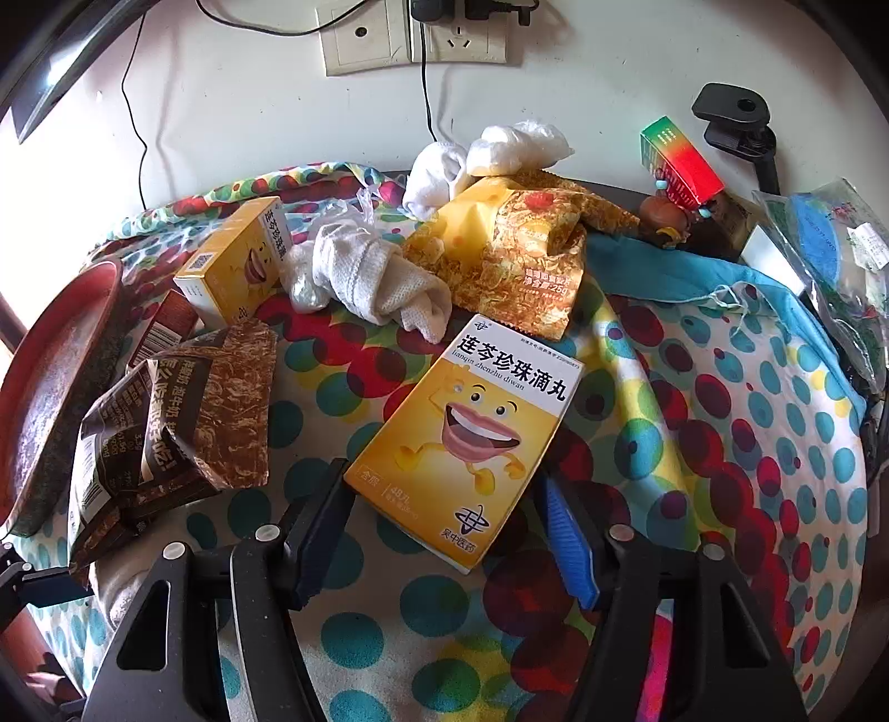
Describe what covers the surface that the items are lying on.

A colourful patterned cloth

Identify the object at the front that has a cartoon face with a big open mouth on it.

It is a yellow and white medicine box.

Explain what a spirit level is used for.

A spirit level is used to check whether a surface is perfectly horizontal or vertical.

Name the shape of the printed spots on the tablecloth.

Round, like circles

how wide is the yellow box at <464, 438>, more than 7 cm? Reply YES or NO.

NO

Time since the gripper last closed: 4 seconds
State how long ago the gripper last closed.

4 seconds

